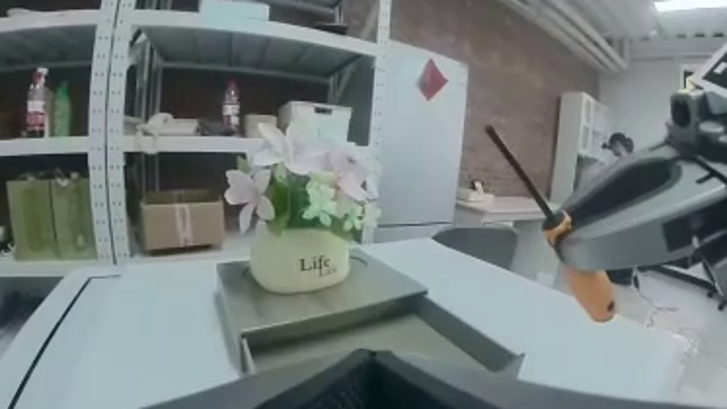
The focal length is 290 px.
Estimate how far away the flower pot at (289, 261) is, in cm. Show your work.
True size ≈ 12.0 cm
Opposite edges: (250, 256), (348, 266)
Size in the image = sqrt((348 - 250)^2 + (266 - 256)^2) = 99 px
Distance = focal length * true size / size in the image = 290 * 12.0 / 99 = 35.2 cm
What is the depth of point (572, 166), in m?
2.74
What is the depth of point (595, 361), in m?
0.28
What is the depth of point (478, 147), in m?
2.40
